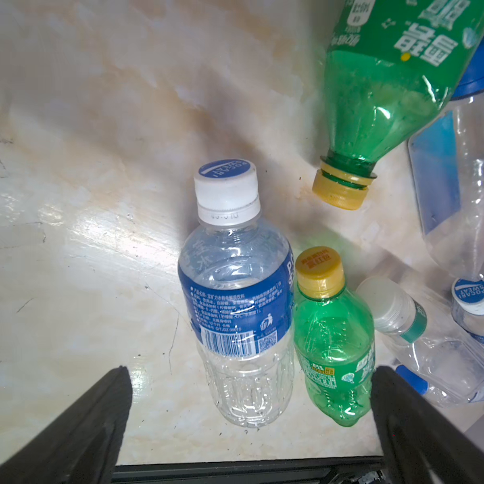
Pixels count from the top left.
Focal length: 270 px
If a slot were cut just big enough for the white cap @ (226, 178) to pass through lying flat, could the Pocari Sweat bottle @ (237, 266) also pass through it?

no

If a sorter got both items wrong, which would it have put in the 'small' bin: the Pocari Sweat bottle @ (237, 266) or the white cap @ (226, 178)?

the Pocari Sweat bottle

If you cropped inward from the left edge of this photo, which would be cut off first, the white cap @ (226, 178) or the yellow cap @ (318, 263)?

the white cap

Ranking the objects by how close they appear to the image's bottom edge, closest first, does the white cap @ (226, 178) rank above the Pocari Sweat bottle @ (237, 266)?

no

